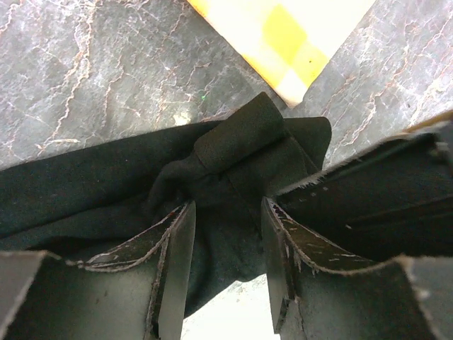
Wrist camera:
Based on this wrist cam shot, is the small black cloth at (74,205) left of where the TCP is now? yep
